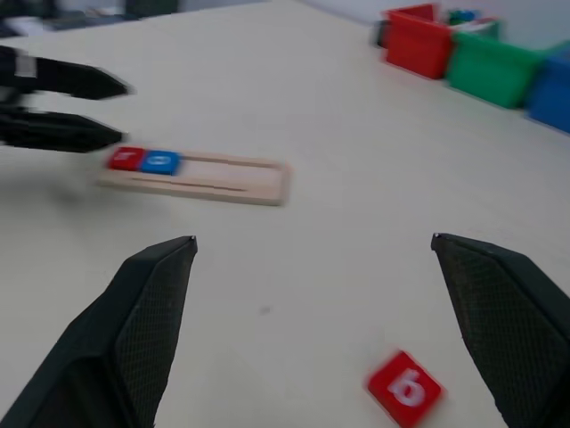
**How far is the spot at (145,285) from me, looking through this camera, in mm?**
It's roughly 68 millimetres from the lens.

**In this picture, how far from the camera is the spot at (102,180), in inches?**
The spot at (102,180) sits about 11.9 inches away.

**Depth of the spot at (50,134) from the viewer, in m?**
It's 0.245 metres away.

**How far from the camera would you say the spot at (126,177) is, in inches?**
Roughly 12.1 inches from the viewpoint.

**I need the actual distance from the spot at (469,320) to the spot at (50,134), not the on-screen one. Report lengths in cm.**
Best guess: 27.6 centimetres.

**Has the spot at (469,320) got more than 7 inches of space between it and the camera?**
no

